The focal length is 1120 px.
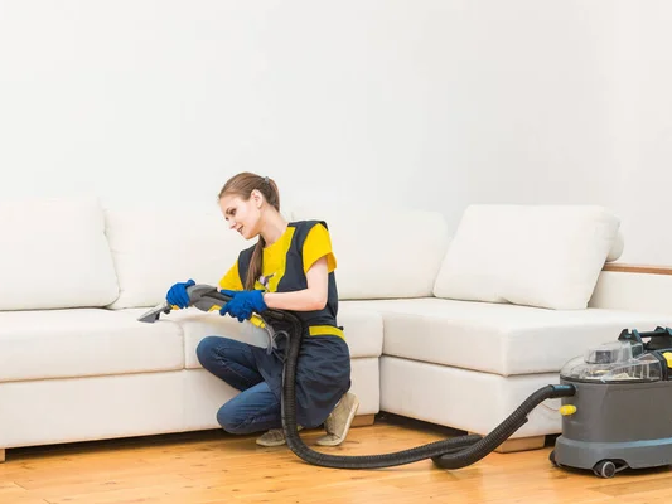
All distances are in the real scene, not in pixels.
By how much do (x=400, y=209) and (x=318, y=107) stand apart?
58 cm

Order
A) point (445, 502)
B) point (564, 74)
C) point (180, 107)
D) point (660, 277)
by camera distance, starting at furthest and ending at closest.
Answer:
point (564, 74) → point (180, 107) → point (660, 277) → point (445, 502)

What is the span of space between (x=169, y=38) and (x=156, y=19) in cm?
9

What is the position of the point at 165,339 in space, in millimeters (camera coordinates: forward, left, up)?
(3533, 536, -276)

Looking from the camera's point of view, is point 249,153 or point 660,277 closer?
point 660,277

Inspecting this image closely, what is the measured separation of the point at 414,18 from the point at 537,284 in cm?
166

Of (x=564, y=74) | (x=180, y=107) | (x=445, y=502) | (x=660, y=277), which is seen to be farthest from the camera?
(x=564, y=74)

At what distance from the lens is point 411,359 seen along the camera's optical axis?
3.86 meters

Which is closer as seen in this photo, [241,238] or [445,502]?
[445,502]

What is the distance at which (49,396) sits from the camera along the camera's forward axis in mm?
3386

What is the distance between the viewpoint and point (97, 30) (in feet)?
14.4

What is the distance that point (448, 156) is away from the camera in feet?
17.1

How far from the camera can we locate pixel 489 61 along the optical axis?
531cm

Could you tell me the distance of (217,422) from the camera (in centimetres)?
366

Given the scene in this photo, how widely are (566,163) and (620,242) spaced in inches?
55.4

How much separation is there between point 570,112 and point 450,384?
2.34m

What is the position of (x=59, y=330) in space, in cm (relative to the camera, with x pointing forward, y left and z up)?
(338, 83, -24)

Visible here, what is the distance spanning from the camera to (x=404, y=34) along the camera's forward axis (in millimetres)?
5074

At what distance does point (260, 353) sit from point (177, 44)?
5.17 feet

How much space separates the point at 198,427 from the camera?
3624 millimetres

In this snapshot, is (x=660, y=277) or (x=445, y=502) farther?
(x=660, y=277)

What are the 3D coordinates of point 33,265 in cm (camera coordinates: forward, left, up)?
(385, 104, -5)

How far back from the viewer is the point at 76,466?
3308mm
